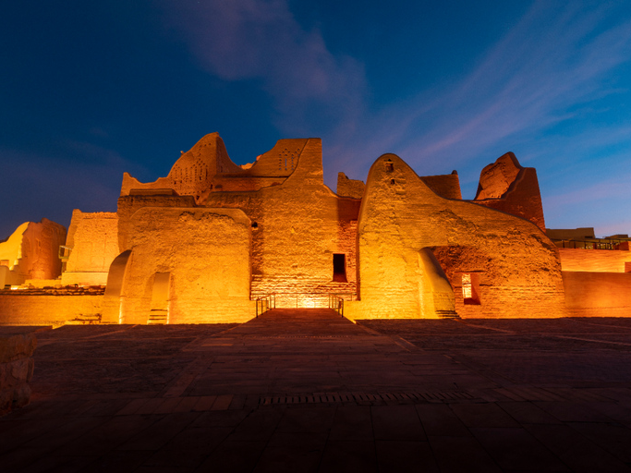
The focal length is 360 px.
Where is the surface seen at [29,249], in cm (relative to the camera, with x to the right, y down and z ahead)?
(-2034, 94, 2546)

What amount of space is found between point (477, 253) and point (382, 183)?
176 inches

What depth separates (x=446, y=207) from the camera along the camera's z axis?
555 inches

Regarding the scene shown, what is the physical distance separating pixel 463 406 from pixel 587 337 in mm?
5081

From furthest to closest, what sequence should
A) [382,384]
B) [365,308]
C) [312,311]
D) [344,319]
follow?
1. [365,308]
2. [312,311]
3. [344,319]
4. [382,384]

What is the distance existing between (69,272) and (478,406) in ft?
90.1

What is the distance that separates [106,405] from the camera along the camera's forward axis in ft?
8.87

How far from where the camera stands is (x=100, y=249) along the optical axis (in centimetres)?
2476

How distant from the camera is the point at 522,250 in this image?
46.0 feet

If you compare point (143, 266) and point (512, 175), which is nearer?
point (143, 266)

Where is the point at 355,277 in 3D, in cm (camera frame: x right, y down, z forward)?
(167, 173, 1543)

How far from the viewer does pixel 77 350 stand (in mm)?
4913

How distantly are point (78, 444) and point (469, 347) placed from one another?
4.52 metres

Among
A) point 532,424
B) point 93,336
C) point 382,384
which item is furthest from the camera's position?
point 93,336

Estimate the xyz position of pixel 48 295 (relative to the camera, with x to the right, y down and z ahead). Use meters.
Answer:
(-11.08, 2.43, 14.90)

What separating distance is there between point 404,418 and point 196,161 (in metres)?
23.6

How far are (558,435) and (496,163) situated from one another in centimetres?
2060

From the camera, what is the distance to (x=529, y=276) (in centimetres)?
1390

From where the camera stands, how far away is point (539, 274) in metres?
13.9

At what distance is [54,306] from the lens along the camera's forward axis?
14.3 metres

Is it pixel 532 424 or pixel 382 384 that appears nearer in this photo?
pixel 532 424

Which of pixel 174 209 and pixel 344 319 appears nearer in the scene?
pixel 344 319

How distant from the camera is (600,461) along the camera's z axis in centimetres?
173
